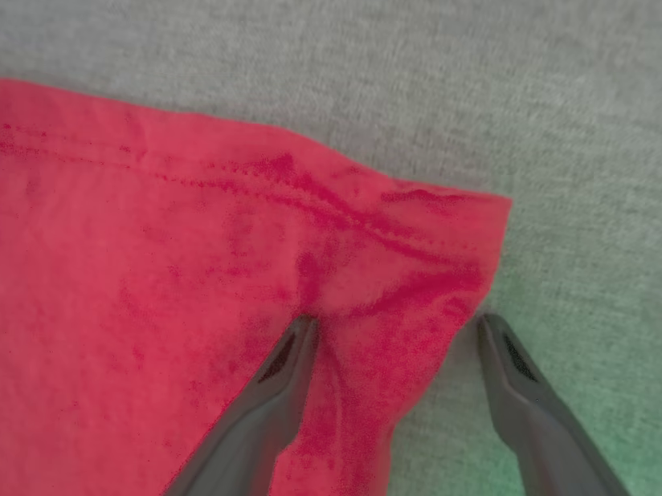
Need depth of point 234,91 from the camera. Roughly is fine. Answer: Point 234,91 sits about 10 centimeters away.
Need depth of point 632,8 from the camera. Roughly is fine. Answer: Point 632,8 sits about 8 centimeters away.
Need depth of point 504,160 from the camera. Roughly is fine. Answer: Point 504,160 sits about 9 centimeters away.
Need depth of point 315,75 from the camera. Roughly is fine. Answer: Point 315,75 sits about 10 centimeters away.
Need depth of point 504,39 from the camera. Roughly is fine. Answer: Point 504,39 sits about 9 centimeters away.
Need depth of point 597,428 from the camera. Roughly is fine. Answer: Point 597,428 sits about 8 centimeters away.
